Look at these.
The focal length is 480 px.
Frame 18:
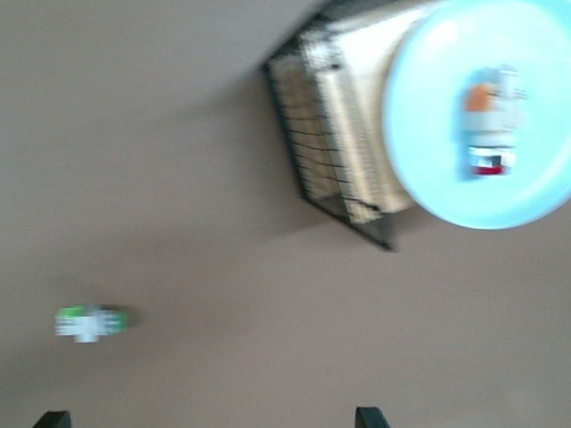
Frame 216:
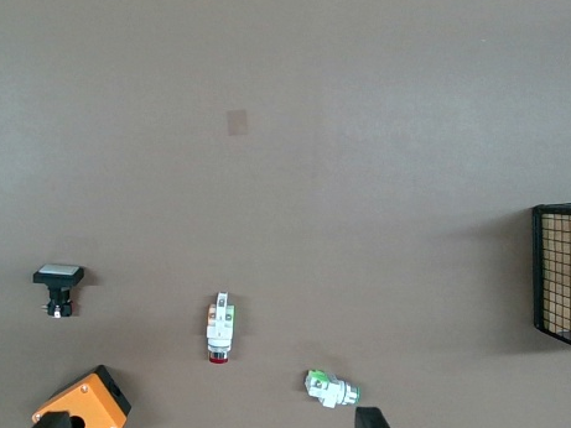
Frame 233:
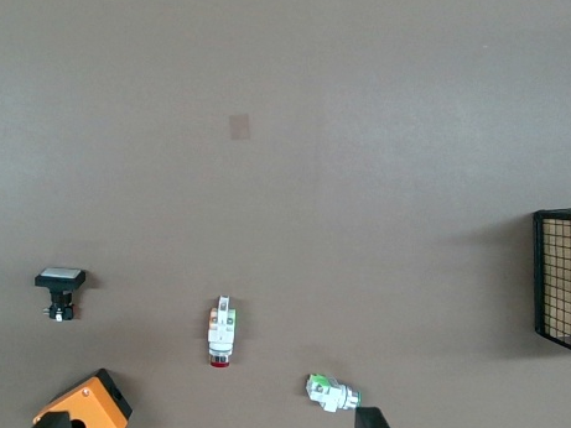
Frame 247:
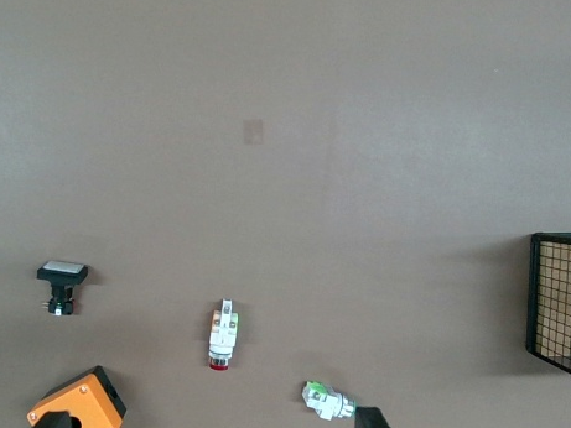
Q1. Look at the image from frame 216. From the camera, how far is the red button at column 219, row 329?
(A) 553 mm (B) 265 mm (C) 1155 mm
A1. A

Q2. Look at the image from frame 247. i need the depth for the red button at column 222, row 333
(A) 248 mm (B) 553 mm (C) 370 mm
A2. B

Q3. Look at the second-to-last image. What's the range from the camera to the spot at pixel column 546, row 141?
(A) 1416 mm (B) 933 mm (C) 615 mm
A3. C

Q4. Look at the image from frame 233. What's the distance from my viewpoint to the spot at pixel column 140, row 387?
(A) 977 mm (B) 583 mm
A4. B

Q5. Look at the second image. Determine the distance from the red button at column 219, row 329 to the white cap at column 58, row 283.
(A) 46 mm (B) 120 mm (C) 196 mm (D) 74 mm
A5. C

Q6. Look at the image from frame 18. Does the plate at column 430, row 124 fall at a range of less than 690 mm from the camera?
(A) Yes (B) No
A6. A

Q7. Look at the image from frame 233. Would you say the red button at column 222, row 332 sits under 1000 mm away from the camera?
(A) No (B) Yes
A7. B

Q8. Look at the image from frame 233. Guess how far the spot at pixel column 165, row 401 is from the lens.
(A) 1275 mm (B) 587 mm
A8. B

